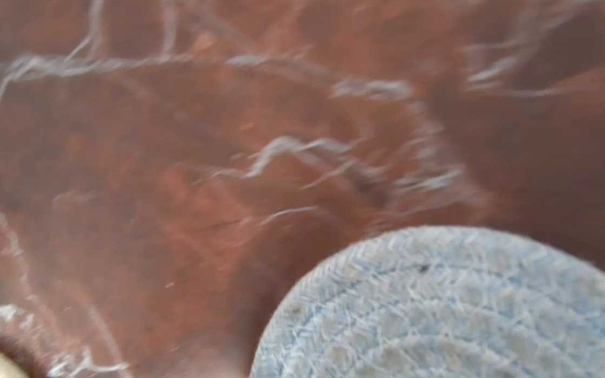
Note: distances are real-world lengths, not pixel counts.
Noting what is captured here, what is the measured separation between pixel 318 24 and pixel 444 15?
3.1 centimetres

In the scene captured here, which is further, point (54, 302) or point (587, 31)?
point (54, 302)

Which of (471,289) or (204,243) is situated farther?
(204,243)

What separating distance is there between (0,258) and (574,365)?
18.6cm

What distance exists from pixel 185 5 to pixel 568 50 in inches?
3.97

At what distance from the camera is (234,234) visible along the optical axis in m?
0.11

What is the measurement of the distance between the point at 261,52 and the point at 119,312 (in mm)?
92

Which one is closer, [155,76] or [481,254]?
[481,254]

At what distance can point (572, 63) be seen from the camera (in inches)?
3.66

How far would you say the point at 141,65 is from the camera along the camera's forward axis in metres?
0.12

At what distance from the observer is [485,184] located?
0.312 feet

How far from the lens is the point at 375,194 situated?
0.331 feet

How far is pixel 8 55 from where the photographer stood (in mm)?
134

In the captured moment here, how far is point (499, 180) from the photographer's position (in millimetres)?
95

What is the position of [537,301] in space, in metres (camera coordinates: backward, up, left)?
(-0.085, -0.024, -0.051)

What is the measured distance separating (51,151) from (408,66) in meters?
0.12

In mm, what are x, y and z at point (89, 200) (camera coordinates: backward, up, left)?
(-123, -4, 76)

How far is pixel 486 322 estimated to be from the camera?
8.7 cm

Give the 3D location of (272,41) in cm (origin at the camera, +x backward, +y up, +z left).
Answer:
(-11.0, 3.8, 1.0)

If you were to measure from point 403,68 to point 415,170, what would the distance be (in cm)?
2.4

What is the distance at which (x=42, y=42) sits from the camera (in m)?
0.13
